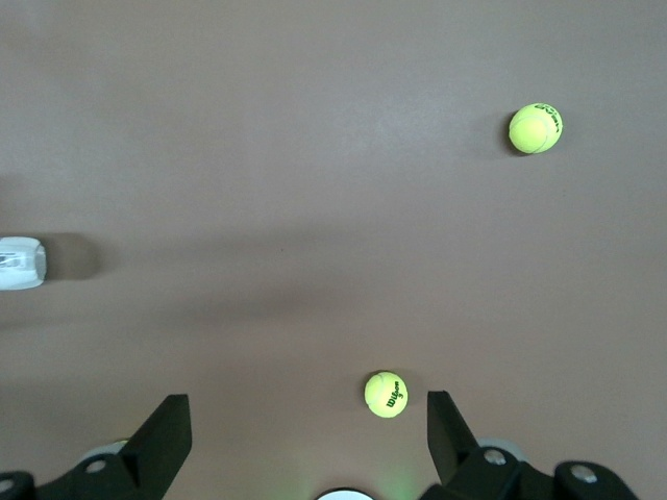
- which is nearer, pixel (213, 427) or pixel (353, 100)
- pixel (353, 100)
- Pixel (133, 369) and pixel (360, 57): which one is nearer to the camera?
- pixel (360, 57)
- For this image, determine the depth of pixel (84, 118). Answer in centimetres.
- 59.6 cm
- Depth to pixel (253, 228), please. Answer in centimetres.
- 62.6 cm
- Let me know the depth of pixel (134, 438). Answer in centimetres.
- 11.9 cm
